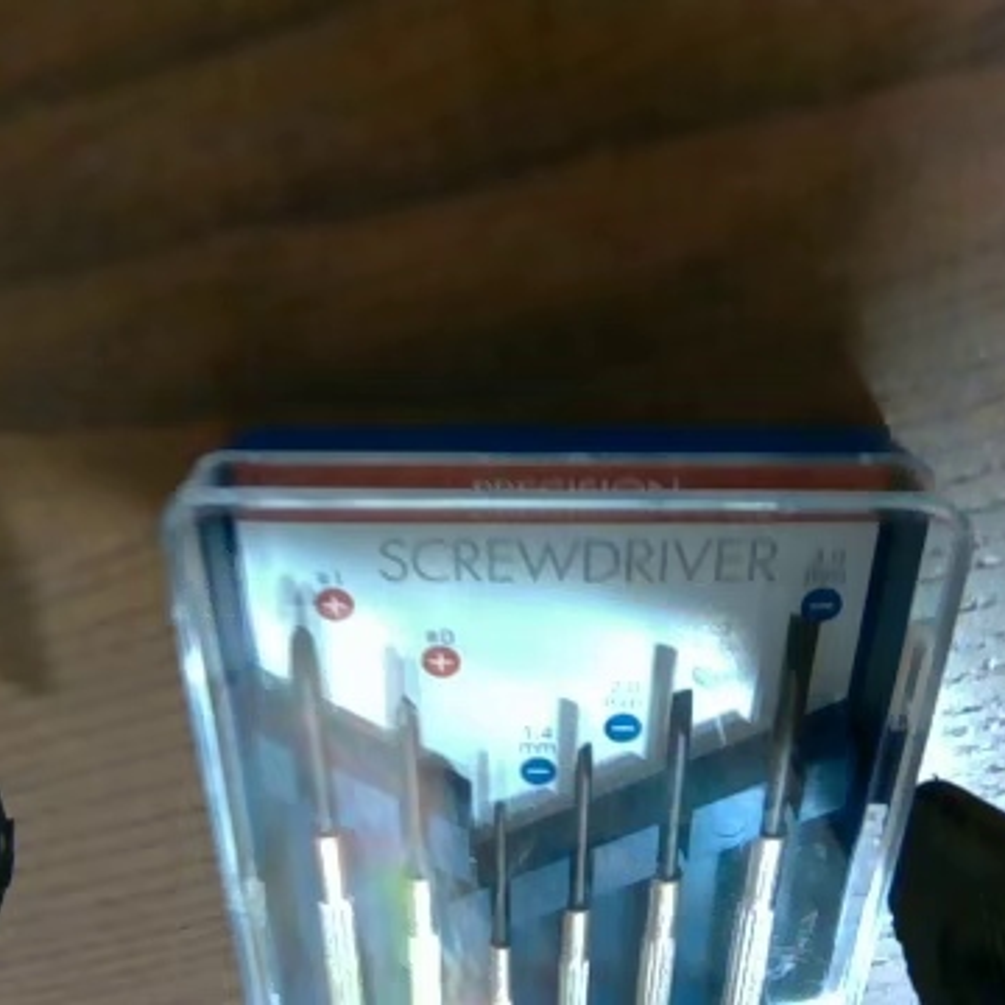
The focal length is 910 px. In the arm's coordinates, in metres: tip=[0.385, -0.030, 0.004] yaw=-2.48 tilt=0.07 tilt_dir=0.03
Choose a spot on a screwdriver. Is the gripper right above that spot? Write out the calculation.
Screwdriver: pixel (663, 889)
Going straight down, the gripper lands at: (445, 782)
Error right in the picture ~ 0.026 m
Error up in the picture ~ -0.015 m
Picture right, in the arm's axes = (cos(yaw), sin(yaw)) = (cos(-2.48), sin(-2.48)) = (-0.789, -0.614)
Picture up, in the arm's axes = (-sin(yaw), cos(yaw)) = (0.614, -0.789)
Move = error right * picture right + error up * picture up = 0.026 * (-0.789, -0.614) + (-0.015) * (0.614, -0.789) = (-0.030, -0.004) m
Target = tip + move = (0.385, -0.030) + (-0.030, -0.004) = (0.355, -0.034) m
Distance to move = sqrt((-0.030)**2 + (-0.004)**2) = 0.030 m
Lined up (within 0.02 m)? 0.030 >= 0.02, so no
